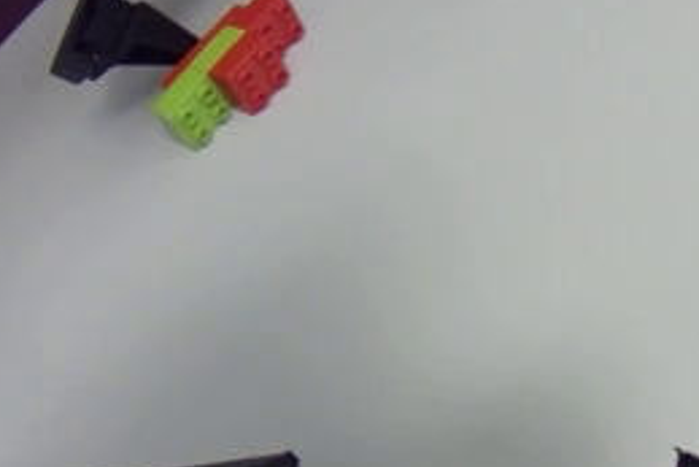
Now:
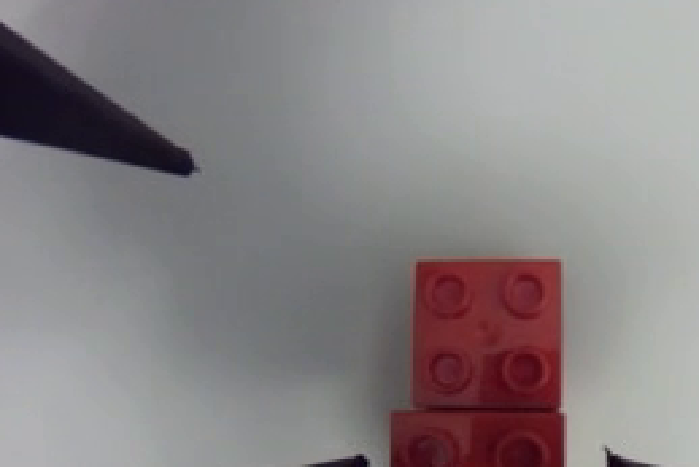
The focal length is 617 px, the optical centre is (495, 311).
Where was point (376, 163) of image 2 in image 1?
[244, 128]
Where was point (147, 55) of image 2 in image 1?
[126, 127]
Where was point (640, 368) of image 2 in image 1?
[381, 163]
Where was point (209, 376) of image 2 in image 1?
[164, 252]
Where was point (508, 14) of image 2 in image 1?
[304, 45]
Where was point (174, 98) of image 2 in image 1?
[142, 140]
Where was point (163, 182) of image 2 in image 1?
[139, 177]
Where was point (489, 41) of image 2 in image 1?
[295, 60]
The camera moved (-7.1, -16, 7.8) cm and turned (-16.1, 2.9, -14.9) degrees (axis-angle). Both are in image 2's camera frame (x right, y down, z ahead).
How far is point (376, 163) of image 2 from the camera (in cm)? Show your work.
Same point in image 1: (244, 128)
Lens distortion: too large to triangulate
Depth ≈ 16.4 cm
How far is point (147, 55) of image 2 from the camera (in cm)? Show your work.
Same point in image 1: (126, 127)
Lens distortion: too large to triangulate
Depth ≈ 17.7 cm
